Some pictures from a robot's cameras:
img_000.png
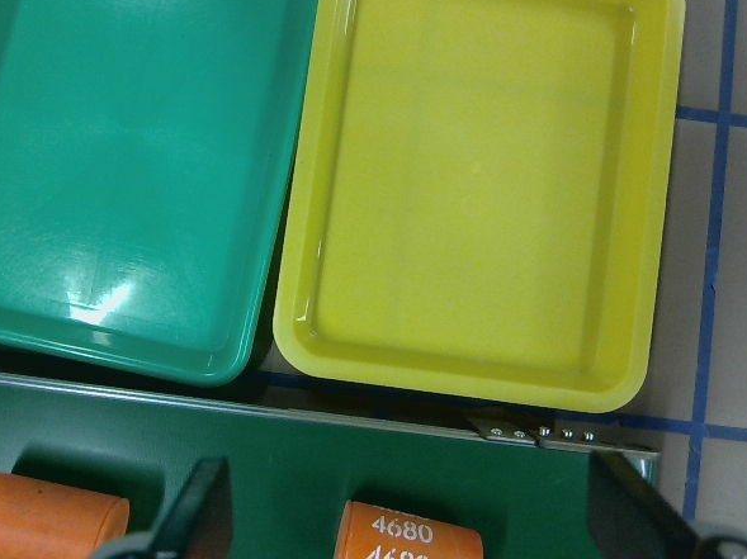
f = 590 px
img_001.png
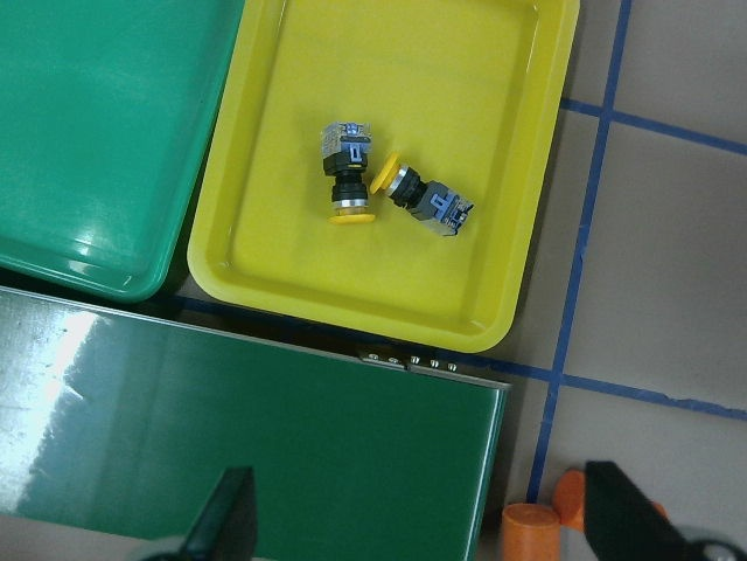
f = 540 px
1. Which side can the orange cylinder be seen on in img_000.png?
left
